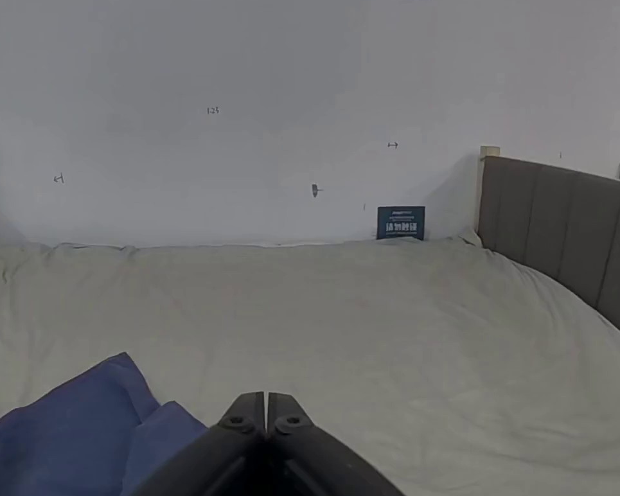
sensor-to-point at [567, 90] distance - 1.165 m
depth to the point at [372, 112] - 1.173 m
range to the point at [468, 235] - 1.218 m
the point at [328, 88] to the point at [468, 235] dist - 0.695 m
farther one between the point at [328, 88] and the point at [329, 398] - The point at [328, 88]
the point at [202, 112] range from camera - 1.140 m
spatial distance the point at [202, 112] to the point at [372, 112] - 0.576 m
